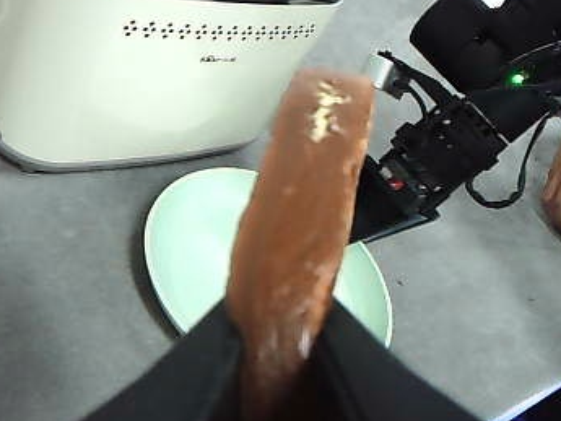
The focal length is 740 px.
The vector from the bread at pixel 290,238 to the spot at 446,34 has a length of 0.42 meters.
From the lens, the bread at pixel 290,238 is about 0.11 meters away.
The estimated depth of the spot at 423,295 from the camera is 0.64 meters.
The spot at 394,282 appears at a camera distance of 0.64 meters.
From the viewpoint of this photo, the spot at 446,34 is 0.49 meters away.
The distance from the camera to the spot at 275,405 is 0.11 meters.
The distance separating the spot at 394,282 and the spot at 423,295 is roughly 0.03 meters.
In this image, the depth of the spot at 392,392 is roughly 0.09 meters.
